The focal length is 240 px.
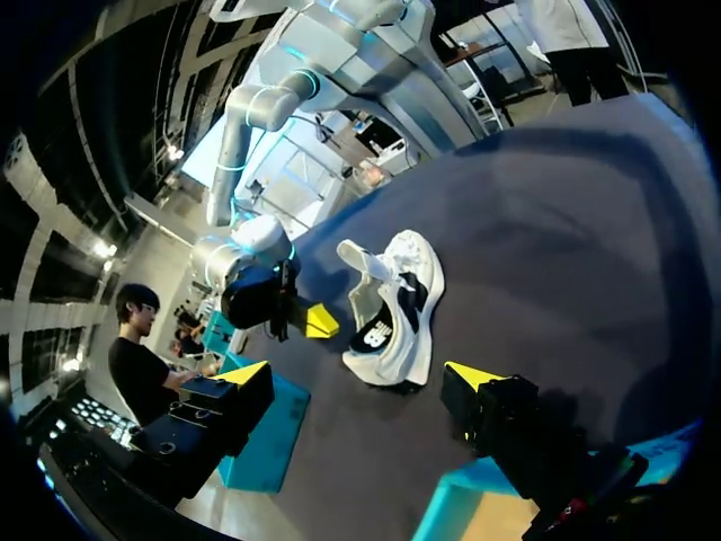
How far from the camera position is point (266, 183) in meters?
3.696

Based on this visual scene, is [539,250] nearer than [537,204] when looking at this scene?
Yes

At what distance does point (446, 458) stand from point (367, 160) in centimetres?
278.3

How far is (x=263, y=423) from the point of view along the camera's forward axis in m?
0.404

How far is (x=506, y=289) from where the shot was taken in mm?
292

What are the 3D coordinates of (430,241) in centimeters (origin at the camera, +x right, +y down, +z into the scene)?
(14.4, -6.8, 45.6)

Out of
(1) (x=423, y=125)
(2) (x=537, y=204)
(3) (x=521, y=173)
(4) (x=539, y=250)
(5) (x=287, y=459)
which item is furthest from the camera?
(1) (x=423, y=125)

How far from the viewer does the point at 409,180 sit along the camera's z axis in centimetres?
63.2

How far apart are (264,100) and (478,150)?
556 millimetres

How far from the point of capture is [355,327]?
0.497 m

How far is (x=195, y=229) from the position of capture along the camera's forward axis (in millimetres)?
6075

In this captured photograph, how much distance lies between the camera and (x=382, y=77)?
54.1cm

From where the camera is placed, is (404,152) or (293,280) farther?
(404,152)

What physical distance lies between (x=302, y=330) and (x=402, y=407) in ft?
0.627

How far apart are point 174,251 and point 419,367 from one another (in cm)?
829.0

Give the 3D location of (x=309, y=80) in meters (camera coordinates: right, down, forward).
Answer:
(-0.161, -0.641, 0.575)

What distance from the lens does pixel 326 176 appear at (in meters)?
3.612

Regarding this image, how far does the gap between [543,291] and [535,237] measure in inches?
3.58

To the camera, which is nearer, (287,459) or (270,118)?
(287,459)

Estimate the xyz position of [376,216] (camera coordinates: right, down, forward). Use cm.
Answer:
(5.3, -16.9, 66.7)

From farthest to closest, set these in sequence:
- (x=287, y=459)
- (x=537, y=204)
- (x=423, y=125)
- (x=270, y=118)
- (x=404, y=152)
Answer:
1. (x=404, y=152)
2. (x=423, y=125)
3. (x=270, y=118)
4. (x=287, y=459)
5. (x=537, y=204)

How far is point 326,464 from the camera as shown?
348 mm

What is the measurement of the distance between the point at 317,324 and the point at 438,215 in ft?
1.120
